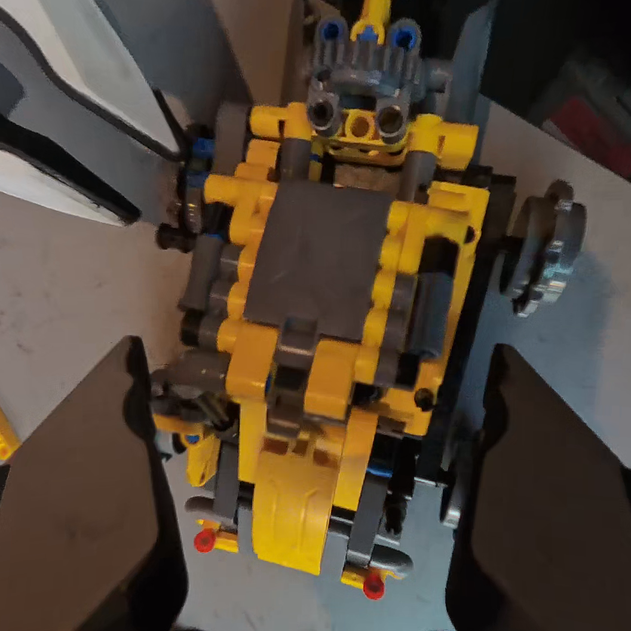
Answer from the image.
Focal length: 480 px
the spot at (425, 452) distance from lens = 5.0 inches
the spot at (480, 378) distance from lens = 7.0 inches
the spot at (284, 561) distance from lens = 4.9 inches
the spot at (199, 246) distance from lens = 4.5 inches
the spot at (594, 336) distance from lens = 6.7 inches
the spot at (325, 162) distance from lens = 4.8 inches
